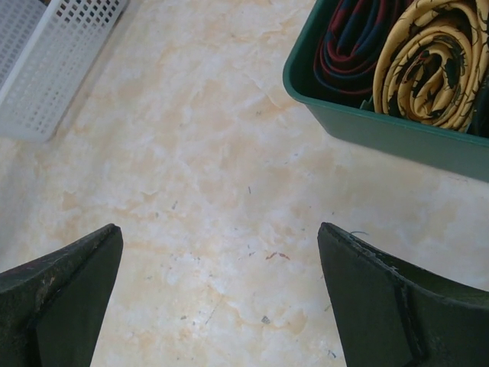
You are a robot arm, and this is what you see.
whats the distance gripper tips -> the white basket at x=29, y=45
41.5 centimeters.
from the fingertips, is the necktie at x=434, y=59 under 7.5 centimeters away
No.
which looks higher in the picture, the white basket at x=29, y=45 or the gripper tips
The white basket at x=29, y=45.
